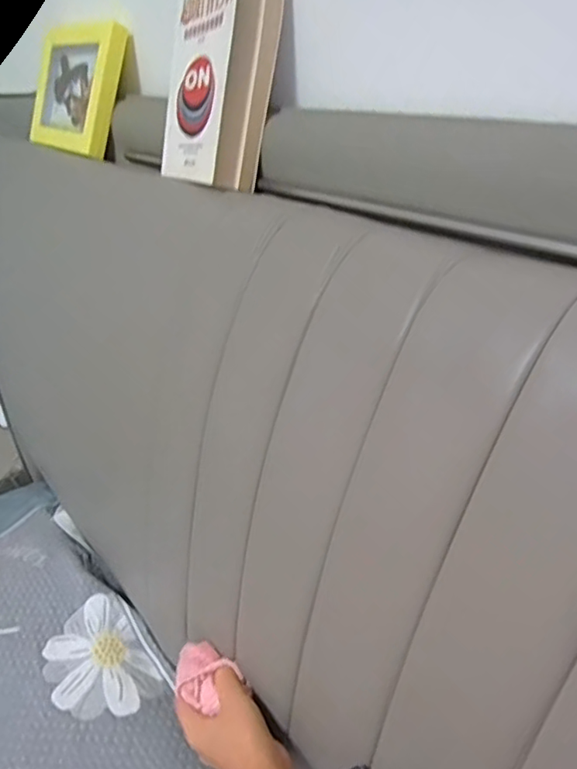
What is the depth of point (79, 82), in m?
0.71
